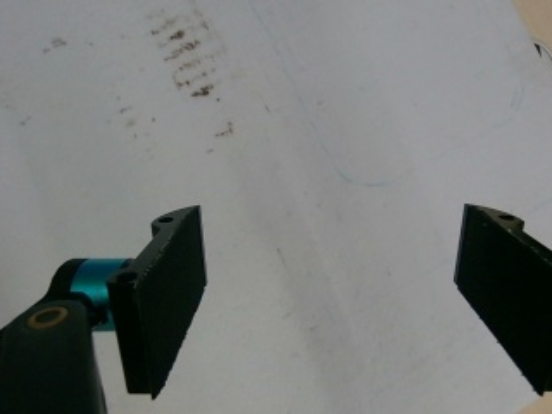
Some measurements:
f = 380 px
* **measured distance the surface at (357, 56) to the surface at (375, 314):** 194 millimetres.
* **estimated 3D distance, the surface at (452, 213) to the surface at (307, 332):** 140 millimetres.
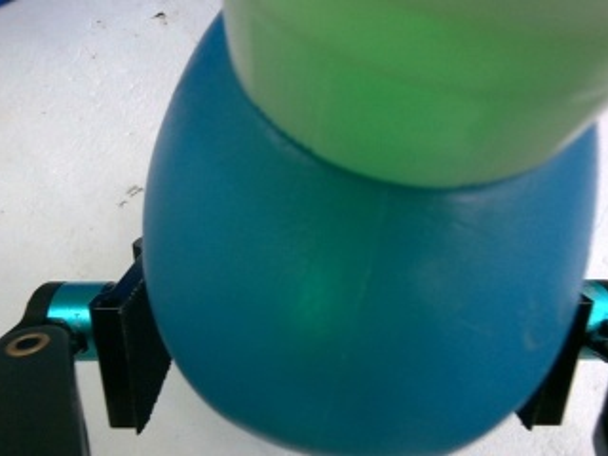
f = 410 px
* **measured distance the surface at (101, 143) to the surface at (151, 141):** 29 millimetres.
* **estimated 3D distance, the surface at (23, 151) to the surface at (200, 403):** 178 millimetres.
